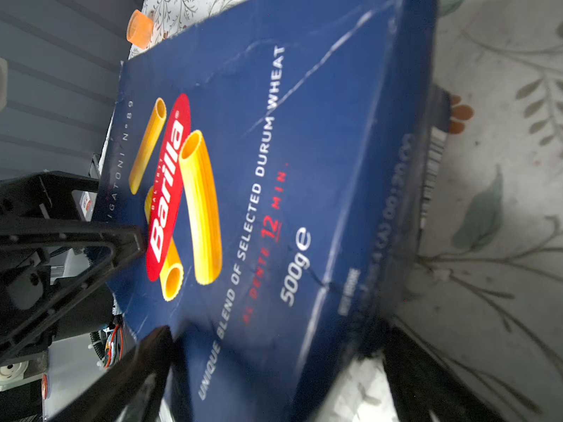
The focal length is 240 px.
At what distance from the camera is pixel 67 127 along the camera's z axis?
0.423 m

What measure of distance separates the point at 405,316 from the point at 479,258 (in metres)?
0.036

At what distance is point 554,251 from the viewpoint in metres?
0.079

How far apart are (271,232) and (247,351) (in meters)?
0.033

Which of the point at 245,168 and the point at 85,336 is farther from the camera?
the point at 85,336

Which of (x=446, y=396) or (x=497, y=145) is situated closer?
(x=446, y=396)

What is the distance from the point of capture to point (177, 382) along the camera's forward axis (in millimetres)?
87

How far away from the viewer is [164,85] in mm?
125

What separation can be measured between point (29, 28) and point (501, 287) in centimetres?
58.0

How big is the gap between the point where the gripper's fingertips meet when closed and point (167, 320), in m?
0.046

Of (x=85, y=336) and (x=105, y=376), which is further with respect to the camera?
(x=85, y=336)

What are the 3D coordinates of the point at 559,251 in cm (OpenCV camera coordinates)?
(9.1, 1.2, 7.9)

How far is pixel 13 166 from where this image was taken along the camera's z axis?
40.9 cm

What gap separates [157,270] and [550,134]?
0.531 ft

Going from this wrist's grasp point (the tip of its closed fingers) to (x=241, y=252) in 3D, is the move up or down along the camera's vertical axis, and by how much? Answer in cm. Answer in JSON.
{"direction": "up", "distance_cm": 3.6}

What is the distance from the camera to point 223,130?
8.7cm

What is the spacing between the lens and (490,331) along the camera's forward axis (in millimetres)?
88

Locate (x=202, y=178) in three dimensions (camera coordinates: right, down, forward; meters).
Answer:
(-0.032, -0.012, 0.093)

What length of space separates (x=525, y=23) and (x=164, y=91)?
157 millimetres

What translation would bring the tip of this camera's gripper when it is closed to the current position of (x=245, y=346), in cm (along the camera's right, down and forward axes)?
(-0.8, -1.1, -2.6)

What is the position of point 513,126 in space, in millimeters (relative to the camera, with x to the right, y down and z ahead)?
(85, -29, 87)

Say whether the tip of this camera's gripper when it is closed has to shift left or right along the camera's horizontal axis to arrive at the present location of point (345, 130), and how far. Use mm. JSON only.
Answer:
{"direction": "right", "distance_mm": 18}

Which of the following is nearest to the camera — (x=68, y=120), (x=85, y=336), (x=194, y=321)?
(x=194, y=321)

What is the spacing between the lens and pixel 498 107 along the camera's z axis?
90 millimetres

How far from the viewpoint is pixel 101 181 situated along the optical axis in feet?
0.611

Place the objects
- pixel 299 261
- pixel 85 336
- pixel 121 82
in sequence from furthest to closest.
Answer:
pixel 85 336
pixel 121 82
pixel 299 261

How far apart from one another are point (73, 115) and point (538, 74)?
58.8 cm
